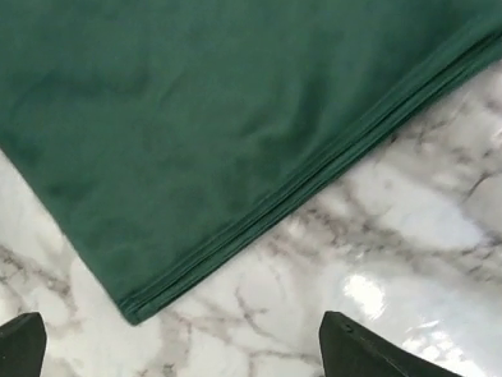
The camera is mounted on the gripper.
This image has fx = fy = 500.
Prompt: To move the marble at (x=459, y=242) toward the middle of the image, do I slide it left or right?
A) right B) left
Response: B

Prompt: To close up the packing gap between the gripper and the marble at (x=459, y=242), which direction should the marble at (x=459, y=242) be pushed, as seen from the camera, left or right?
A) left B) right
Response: A

